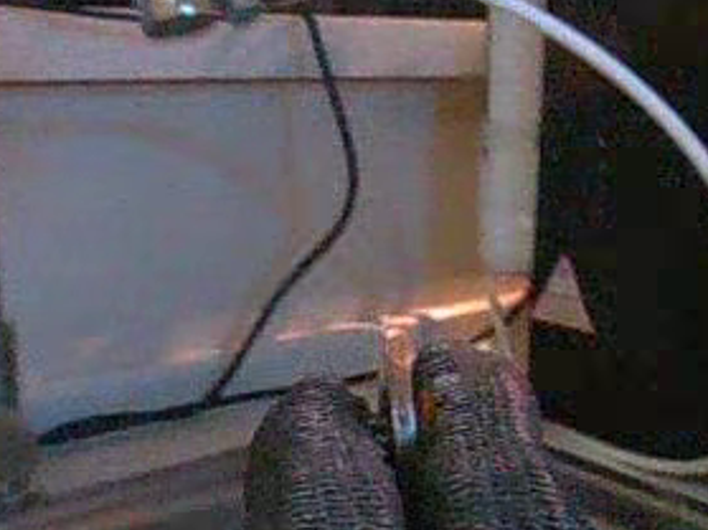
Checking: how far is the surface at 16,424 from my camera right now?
Approx. 44.4 cm.
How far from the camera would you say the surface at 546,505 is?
Approx. 7.2 cm.
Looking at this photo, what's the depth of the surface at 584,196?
Approx. 55.6 cm.
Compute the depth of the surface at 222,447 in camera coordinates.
Approx. 54.9 cm.
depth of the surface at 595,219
Approx. 55.3 cm.
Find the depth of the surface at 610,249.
Approx. 54.8 cm.
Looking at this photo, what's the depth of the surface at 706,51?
Approx. 49.5 cm.
